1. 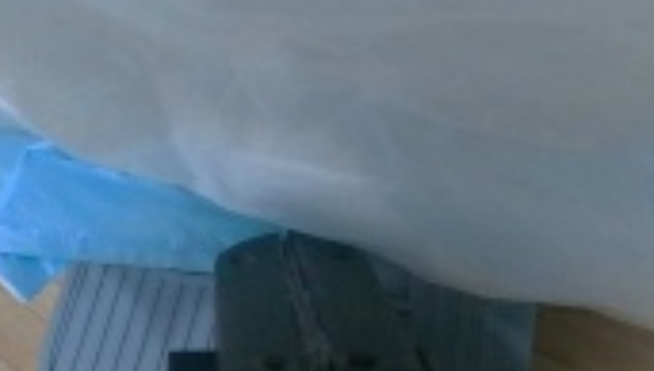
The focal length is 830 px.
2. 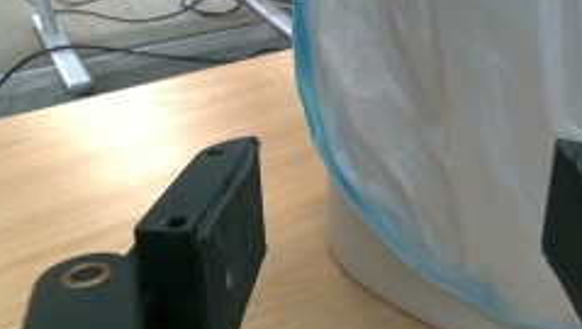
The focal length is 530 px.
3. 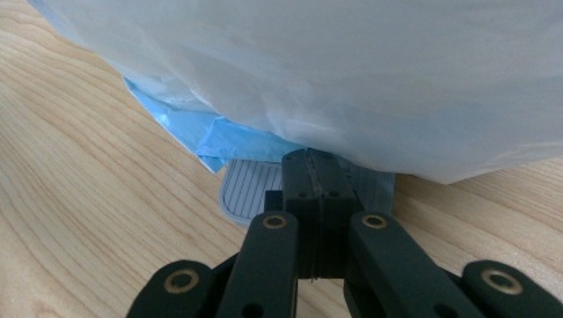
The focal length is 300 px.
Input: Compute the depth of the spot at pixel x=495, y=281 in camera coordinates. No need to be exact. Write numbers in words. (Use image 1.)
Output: ten centimetres
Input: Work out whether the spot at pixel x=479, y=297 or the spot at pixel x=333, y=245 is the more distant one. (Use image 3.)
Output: the spot at pixel x=333, y=245
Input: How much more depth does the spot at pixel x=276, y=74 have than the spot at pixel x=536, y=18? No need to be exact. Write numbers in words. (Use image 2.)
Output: thirty-eight centimetres
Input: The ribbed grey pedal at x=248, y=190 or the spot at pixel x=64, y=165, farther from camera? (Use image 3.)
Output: the spot at pixel x=64, y=165
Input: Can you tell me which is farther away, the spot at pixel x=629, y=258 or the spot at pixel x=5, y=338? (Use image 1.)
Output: the spot at pixel x=5, y=338
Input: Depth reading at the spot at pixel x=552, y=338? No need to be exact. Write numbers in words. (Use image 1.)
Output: thirteen centimetres
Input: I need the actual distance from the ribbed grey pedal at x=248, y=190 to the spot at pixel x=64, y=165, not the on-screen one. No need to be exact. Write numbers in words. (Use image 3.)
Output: twelve centimetres
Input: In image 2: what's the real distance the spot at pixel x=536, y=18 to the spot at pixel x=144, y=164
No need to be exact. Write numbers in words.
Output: thirty-three centimetres
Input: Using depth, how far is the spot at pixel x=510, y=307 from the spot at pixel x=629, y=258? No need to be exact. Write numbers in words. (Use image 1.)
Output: two centimetres
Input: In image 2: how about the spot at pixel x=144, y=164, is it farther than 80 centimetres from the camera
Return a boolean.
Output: false
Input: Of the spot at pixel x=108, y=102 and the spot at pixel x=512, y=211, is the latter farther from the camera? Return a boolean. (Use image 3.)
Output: false
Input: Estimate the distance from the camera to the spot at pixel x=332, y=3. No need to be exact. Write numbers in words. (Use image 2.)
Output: twenty-two centimetres
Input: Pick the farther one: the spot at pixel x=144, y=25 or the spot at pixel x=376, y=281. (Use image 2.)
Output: the spot at pixel x=144, y=25
